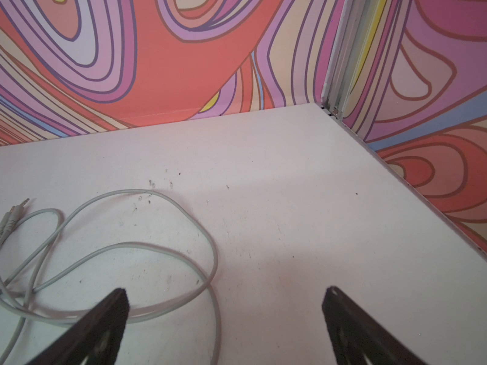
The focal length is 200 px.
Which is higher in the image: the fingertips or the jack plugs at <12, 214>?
the jack plugs at <12, 214>

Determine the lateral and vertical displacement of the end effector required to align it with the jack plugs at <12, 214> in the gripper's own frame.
24.9 centimetres left, 5.4 centimetres down

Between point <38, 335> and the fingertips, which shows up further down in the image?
point <38, 335>

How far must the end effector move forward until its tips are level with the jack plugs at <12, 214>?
14.0 centimetres

